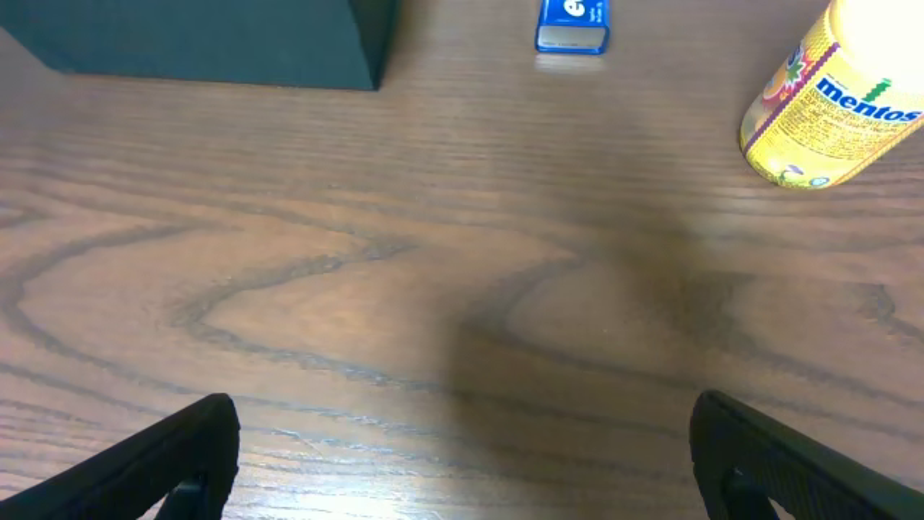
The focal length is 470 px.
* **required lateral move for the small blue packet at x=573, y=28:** Right
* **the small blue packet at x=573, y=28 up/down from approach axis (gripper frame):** 8.0 cm up
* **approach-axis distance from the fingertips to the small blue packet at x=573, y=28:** 20.7 cm
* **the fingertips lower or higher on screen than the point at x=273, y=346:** Lower
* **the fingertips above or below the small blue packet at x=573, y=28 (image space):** Below
